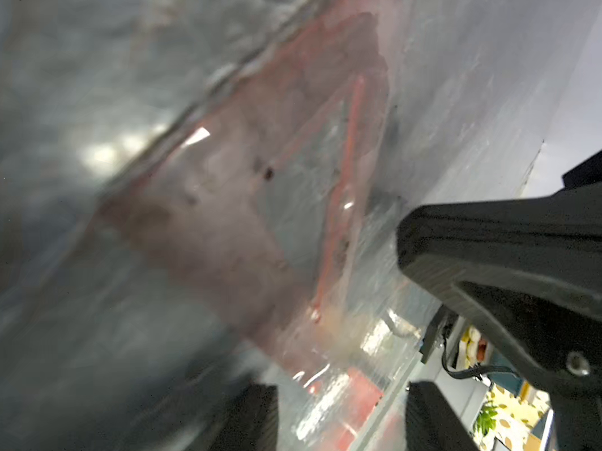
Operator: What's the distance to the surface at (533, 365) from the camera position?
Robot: 10.8 cm.
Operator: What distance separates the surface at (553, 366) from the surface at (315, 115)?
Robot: 9.8 cm.
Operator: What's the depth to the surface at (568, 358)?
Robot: 10.4 cm.
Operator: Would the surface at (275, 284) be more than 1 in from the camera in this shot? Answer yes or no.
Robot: Yes.
